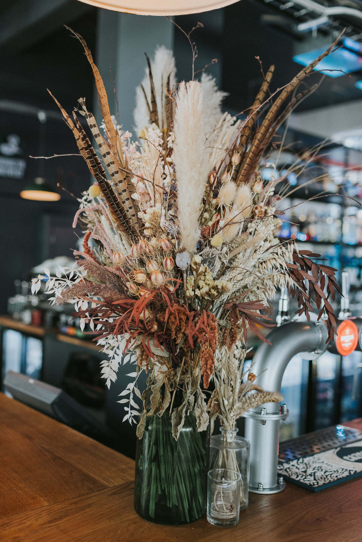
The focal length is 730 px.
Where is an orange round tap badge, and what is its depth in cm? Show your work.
Pixel: (347, 337)
Edges: (345, 355), (348, 320)
Apparent size = √((348 − 345)² + (355 − 320)²) = 35 px
True size ≈ 8.6 cm
Distance = focal length × true size / apparent size = 730 × 8.6 / 35 = 179.4 cm
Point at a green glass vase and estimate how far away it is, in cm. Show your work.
Pixel: (171, 472)
Edges: (168, 413), (169, 524)
Apparent size = √((169 − 168)² + (524 − 413)²) = 111 px
True size ≈ 21.2 cm
Distance = focal length × true size / apparent size = 730 × 21.2 / 111 = 139.4 cm
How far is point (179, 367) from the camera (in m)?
1.41
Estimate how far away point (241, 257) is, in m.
1.39
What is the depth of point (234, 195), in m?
1.37
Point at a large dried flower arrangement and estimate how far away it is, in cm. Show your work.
Pixel: (185, 245)
Edges: (166, 50), (179, 434)
Apparent size = √((179 − 166)² + (434 − 50)²) = 384 px
True size ≈ 73.4 cm
Distance = focal length × true size / apparent size = 730 × 73.4 / 384 = 139.5 cm
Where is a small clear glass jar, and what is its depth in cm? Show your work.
Pixel: (231, 458)
Edges: (221, 427), (247, 505)
Apparent size = √((247 − 221)² + (505 − 427)²) = 82 px
True size ≈ 16.6 cm
Distance = focal length × true size / apparent size = 730 × 16.6 / 82 = 147.8 cm
